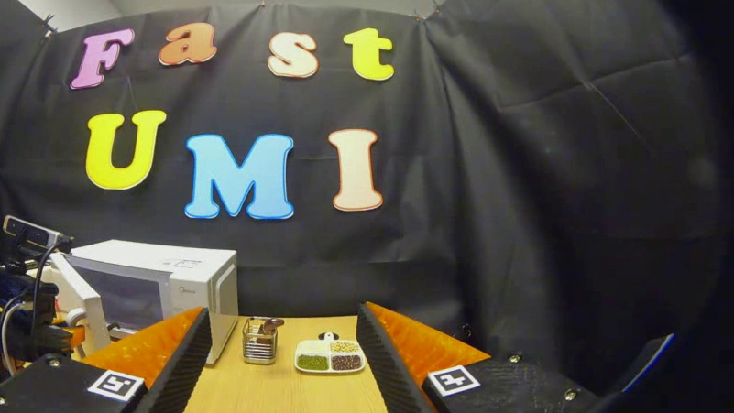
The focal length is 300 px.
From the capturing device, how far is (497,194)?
0.865 metres

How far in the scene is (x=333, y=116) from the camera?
0.958 meters

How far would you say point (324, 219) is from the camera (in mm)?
925

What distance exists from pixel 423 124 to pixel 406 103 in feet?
0.353

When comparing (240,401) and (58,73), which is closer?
(240,401)

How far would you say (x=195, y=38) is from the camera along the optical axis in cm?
80.6

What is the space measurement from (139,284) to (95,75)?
0.973 m

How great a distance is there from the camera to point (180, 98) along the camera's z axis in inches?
30.95

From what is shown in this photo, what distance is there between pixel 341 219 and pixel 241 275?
0.379 m

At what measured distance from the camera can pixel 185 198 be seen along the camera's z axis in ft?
2.581

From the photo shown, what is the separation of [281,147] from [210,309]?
2.028ft

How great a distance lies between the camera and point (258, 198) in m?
0.866

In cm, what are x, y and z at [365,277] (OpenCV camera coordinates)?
(0.3, 26.5, 94.4)

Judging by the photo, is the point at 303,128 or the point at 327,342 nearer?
the point at 327,342

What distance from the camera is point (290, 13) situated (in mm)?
946

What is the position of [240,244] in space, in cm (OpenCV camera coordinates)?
(-38.6, 13.9, 84.0)

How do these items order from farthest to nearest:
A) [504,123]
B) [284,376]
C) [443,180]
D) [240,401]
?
[443,180] > [504,123] > [284,376] > [240,401]

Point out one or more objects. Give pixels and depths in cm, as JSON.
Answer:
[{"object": "microwave oven", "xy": [179, 281], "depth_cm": 44.9}]
